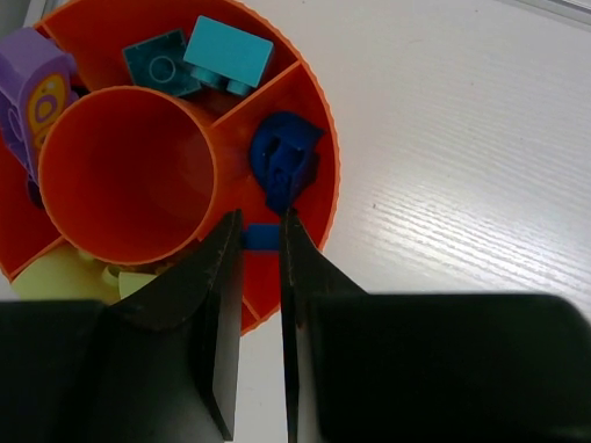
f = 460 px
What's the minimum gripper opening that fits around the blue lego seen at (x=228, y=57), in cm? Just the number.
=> 3.1
